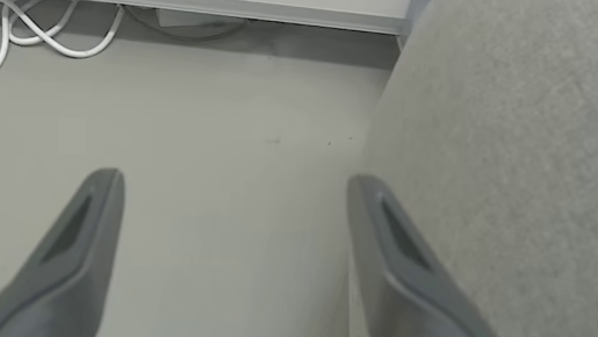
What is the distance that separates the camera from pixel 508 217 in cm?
16.7

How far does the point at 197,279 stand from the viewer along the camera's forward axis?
0.457m

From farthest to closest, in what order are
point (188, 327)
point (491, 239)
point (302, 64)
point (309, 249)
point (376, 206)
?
1. point (302, 64)
2. point (309, 249)
3. point (188, 327)
4. point (491, 239)
5. point (376, 206)

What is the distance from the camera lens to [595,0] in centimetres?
17.6

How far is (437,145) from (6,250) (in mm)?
373

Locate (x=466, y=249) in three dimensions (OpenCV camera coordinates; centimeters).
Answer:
(5.1, 2.5, 18.3)

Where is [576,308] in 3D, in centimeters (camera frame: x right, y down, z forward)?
(6.2, 3.1, 13.4)

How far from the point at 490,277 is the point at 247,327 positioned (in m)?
0.300

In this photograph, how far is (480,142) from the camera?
19.3 centimetres

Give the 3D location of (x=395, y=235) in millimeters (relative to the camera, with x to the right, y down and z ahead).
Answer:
(15, 11, 92)

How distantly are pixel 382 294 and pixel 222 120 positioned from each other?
515 millimetres

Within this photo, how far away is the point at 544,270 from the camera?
0.147m

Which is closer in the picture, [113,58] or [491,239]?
[491,239]

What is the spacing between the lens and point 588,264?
13.5 cm

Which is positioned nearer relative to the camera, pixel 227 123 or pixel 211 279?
pixel 211 279

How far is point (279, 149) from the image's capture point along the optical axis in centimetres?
56.9

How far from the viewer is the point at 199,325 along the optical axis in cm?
43.0

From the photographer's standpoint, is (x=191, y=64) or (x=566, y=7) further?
(x=191, y=64)

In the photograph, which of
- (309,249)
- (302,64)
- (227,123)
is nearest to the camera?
(309,249)

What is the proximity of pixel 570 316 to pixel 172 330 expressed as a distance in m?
0.341

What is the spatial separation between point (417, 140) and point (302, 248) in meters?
0.266

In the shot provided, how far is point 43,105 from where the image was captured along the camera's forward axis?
1.839ft

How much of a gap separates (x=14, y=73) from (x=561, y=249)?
0.589m
